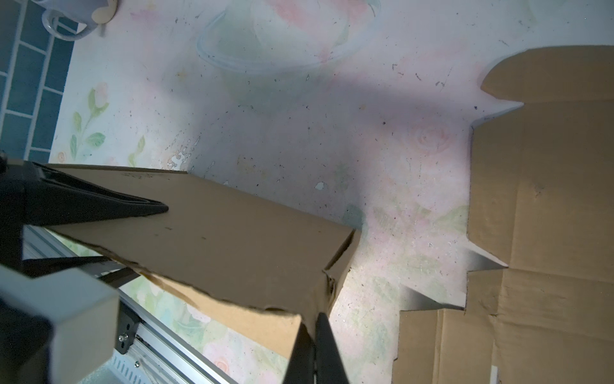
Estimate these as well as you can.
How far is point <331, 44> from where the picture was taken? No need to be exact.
Somewhere near 0.28 m.
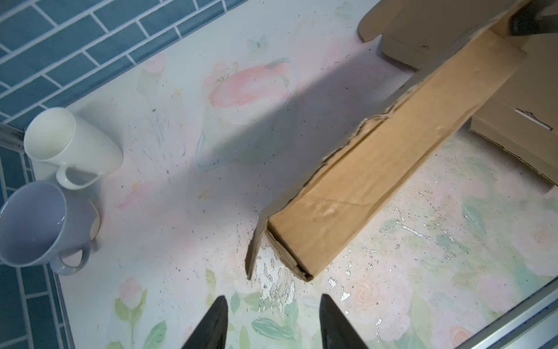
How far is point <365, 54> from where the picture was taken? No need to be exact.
Somewhere near 0.39 m.
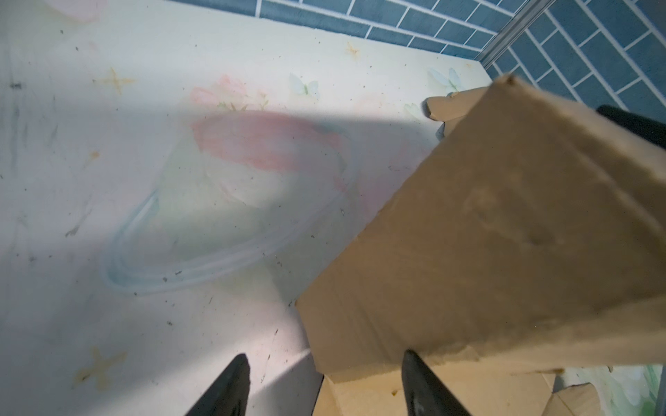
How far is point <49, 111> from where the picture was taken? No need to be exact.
Somewhere near 0.18 m.
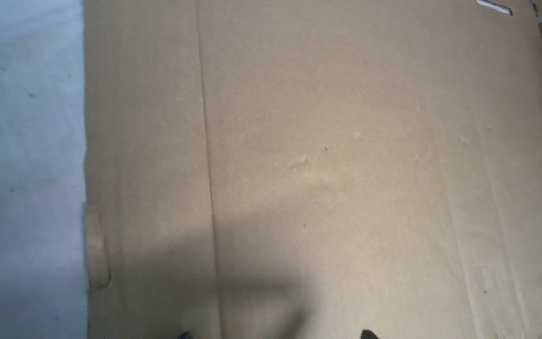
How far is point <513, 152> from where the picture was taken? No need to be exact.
Somewhere near 0.21 m.
